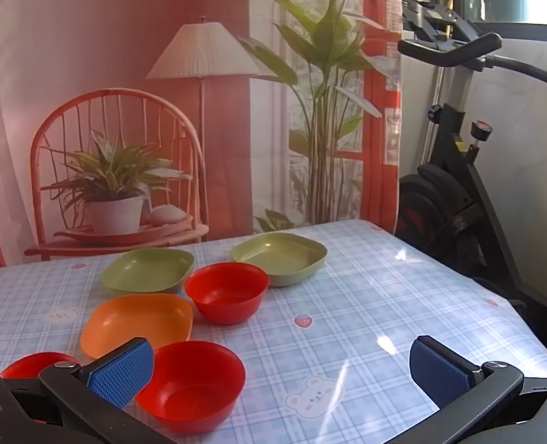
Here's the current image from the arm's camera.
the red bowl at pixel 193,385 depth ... 0.41 meters
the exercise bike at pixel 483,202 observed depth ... 0.86 meters
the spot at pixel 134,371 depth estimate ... 0.11 meters
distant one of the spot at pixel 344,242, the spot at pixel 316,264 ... the spot at pixel 344,242
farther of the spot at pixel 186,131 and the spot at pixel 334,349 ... the spot at pixel 186,131
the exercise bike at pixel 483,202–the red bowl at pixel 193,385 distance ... 0.78 meters
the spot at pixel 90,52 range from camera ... 0.73 meters
